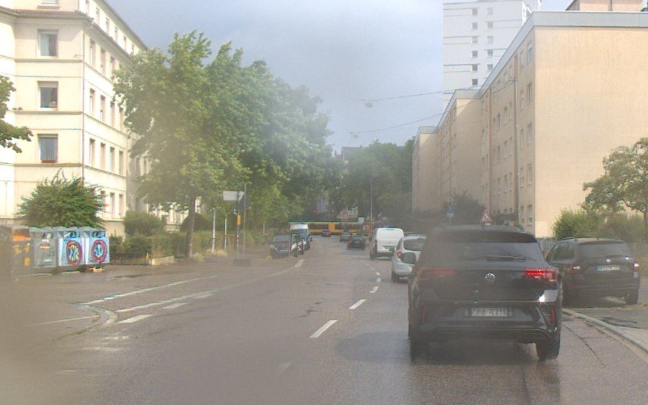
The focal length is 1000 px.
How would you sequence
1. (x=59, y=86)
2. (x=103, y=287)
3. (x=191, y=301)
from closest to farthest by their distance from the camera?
(x=191, y=301) → (x=103, y=287) → (x=59, y=86)

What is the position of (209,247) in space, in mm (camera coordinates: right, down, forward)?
(-6895, 2650, 62349)

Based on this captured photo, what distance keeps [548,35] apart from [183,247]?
29696 millimetres

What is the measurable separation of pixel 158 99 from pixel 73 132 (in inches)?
609

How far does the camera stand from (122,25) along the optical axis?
3028 inches

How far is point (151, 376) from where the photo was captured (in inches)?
434

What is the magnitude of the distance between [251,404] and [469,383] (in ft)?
9.75

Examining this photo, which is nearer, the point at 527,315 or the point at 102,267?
the point at 527,315

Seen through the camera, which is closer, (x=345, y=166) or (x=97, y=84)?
(x=97, y=84)

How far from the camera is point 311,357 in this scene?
39.2ft

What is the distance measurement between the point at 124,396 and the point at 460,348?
11.7 ft

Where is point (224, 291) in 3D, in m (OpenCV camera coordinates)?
(-2.44, 2.11, 25.26)

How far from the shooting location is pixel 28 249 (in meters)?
35.4

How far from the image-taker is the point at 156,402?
8.95 meters

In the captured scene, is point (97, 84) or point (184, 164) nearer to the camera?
point (184, 164)

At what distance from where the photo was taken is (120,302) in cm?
2238

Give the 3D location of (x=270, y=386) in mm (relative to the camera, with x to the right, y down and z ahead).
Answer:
(-511, 1674, 9709)

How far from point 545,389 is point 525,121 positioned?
63199 mm

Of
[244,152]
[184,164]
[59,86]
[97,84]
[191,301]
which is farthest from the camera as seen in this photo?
[97,84]

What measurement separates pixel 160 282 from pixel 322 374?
20.2 m

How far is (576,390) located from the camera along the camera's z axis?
10588 millimetres

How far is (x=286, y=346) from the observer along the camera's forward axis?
1287cm

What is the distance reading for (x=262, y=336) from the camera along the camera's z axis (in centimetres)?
1444
